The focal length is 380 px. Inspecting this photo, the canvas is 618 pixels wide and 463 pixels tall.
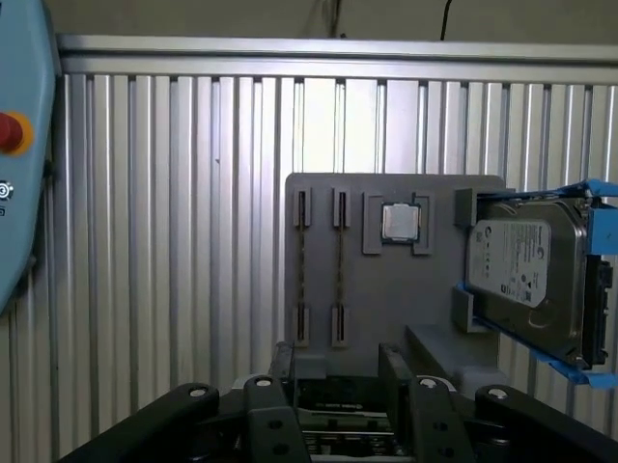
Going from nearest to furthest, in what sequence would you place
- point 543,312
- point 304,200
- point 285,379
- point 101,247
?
point 285,379, point 543,312, point 304,200, point 101,247

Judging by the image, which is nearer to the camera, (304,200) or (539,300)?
(539,300)

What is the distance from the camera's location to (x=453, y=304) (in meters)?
0.360

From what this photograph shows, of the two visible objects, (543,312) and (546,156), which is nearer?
(543,312)

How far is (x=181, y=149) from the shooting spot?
36.0 centimetres

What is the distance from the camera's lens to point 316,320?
36.3cm

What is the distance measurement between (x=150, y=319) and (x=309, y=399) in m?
0.175

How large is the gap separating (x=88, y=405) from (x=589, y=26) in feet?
2.061

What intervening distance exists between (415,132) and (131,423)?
339 millimetres

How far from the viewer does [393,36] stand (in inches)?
14.61

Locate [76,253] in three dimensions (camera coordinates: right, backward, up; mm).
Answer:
(-223, -363, -17)

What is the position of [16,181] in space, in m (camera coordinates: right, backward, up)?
(-0.251, -0.323, 0.046)

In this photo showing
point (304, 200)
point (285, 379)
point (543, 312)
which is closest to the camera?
point (285, 379)

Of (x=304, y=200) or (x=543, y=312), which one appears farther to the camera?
(x=304, y=200)

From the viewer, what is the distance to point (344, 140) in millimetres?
361

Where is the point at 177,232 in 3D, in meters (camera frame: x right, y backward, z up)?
(-0.126, -0.364, 0.002)

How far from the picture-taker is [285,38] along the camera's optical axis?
0.364m

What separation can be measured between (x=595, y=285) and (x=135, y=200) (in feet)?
1.197

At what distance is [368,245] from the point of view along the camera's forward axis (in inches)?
13.87

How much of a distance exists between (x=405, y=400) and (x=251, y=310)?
27.2 centimetres

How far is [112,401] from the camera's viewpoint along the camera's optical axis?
0.372 metres

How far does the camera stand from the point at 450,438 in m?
0.078

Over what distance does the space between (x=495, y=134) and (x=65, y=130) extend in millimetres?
409
